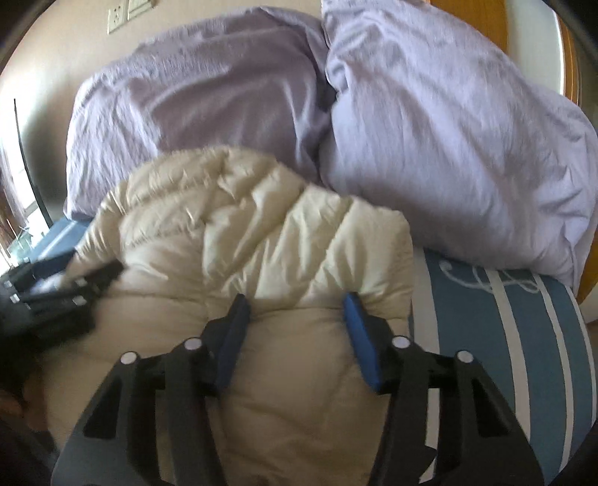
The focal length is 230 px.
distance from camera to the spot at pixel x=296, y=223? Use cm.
Somewhere near 12.6cm.
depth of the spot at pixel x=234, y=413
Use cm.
7.7cm.
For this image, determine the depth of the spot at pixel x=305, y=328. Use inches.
Around 4.4in.
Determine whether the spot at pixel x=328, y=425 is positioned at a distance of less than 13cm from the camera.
Yes
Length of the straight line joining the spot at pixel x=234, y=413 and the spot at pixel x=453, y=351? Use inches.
Around 8.4in.
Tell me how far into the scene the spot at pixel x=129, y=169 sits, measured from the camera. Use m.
About 0.236m.
